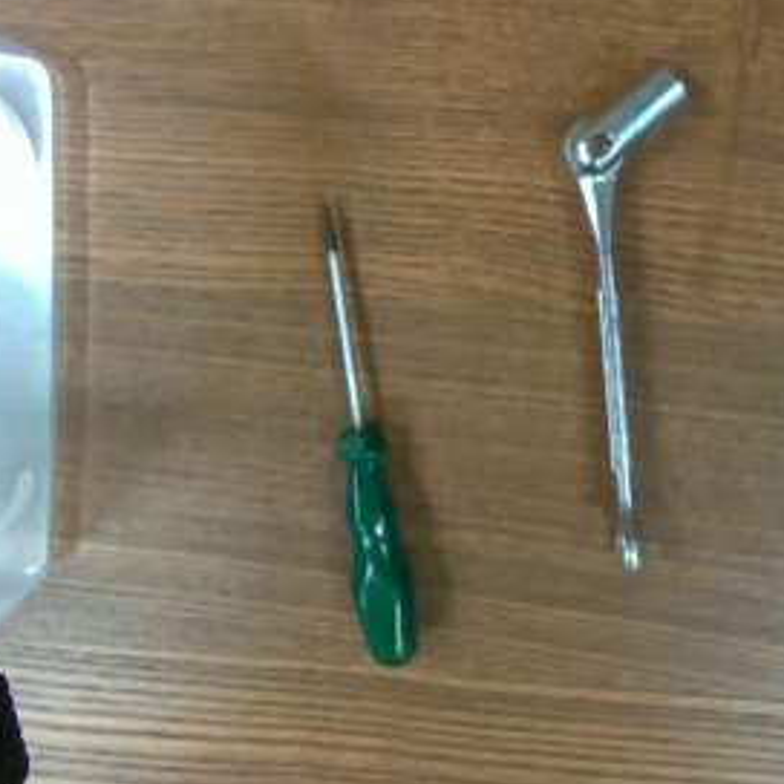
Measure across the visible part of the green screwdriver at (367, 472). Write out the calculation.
Actual size ~ 13.6 cm
Opposite edges: (335, 210), (392, 665)
Size in pixels = sqrt((392 - 335)**2 + (665 - 210)**2) = 459 px
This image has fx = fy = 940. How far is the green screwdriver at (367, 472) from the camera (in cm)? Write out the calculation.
Depth = focal length * actual size / size in pixels = 940 * 13.6 / 459 = 27.9 cm
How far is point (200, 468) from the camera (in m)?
0.285
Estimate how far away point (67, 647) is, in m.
0.299
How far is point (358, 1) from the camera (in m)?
0.257
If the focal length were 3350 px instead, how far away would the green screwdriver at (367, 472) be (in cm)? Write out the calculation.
Depth = focal length * actual size / size in pixels = 3350 * 13.6 / 459 = 99.3 cm
